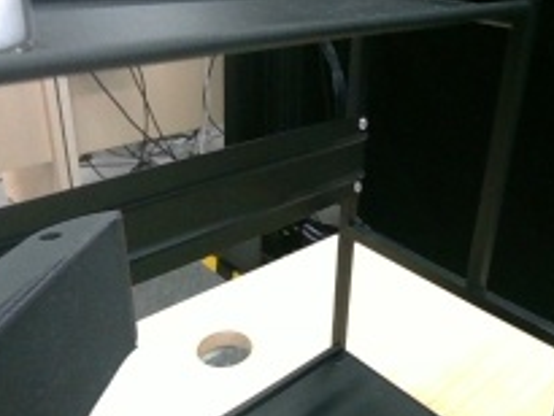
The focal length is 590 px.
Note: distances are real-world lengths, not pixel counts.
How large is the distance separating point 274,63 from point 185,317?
0.88m

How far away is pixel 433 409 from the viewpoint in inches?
17.45

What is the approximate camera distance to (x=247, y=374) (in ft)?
1.60

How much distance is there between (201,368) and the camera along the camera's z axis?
0.50m

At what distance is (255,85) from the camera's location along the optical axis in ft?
4.48

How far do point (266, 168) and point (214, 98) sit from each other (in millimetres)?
1529

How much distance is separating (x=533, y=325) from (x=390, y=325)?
0.723 feet

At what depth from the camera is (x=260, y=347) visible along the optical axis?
0.52m

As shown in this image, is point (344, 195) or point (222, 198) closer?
point (222, 198)

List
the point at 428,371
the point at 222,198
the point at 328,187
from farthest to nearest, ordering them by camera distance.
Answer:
the point at 428,371 > the point at 328,187 > the point at 222,198

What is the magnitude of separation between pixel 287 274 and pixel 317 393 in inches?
7.34

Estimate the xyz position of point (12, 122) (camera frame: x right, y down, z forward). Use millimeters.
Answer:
(-645, -213, 1552)

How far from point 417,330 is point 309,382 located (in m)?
0.12

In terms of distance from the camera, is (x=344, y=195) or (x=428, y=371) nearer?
(x=344, y=195)

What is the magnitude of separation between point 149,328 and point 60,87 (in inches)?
46.89

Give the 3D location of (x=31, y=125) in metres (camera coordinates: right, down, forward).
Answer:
(-0.612, -0.211, 1.581)

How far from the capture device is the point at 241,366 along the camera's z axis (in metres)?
0.50

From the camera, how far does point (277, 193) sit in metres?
0.37

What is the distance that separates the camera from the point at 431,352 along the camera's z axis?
50.0cm

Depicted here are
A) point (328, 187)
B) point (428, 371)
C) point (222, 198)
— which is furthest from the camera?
point (428, 371)

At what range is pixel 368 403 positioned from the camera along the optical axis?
0.43 m

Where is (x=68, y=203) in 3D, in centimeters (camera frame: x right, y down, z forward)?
(-9.5, -0.2, 29.1)
